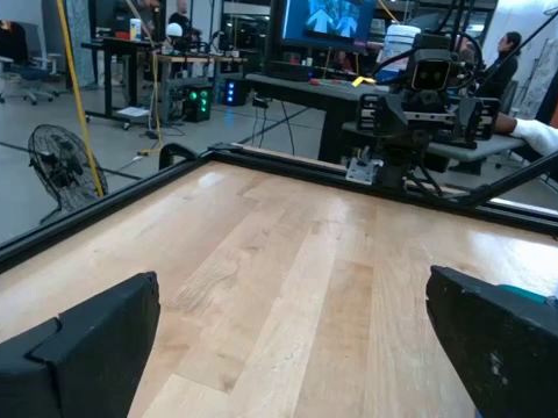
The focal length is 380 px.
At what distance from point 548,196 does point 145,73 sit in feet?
13.400

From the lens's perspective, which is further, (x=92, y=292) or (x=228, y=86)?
(x=228, y=86)

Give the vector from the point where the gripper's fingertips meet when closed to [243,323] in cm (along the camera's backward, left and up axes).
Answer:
(-23.2, 3.6, -8.5)

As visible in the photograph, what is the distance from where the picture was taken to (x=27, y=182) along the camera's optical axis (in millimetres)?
2538

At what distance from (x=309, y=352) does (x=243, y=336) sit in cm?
5.9

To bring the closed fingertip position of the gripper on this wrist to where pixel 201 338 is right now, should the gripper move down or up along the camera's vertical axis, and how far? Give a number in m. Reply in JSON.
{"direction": "down", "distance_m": 0.090}

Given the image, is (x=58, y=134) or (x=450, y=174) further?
(x=58, y=134)

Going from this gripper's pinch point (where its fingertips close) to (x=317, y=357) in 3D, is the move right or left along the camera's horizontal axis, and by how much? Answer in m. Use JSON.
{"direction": "right", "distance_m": 0.029}

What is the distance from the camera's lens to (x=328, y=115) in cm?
120.1

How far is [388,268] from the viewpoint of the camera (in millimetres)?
485

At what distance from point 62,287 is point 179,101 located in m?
4.141

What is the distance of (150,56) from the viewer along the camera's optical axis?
376.4 cm

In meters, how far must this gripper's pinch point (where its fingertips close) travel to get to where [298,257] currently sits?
0.368

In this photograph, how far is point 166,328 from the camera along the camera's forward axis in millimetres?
318

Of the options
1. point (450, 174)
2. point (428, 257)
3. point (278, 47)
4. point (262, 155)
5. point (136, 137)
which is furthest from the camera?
point (136, 137)

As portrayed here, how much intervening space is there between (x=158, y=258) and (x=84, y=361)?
0.367 m

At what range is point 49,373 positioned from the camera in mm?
57

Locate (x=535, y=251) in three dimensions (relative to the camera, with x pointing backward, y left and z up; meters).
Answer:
(-0.616, -0.404, -0.067)

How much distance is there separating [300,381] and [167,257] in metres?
0.211

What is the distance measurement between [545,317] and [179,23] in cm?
441.4

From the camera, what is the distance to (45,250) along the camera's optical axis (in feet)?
1.296

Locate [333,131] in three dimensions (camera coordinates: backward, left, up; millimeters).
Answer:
(-1204, -168, 244)

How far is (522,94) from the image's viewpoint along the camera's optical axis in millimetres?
5135

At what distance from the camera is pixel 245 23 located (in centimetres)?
442.5

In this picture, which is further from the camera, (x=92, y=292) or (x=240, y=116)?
(x=240, y=116)

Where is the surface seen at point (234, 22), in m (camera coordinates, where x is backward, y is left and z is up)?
(-4.391, 0.532, 2.188)

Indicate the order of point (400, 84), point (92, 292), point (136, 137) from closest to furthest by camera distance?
point (92, 292)
point (400, 84)
point (136, 137)
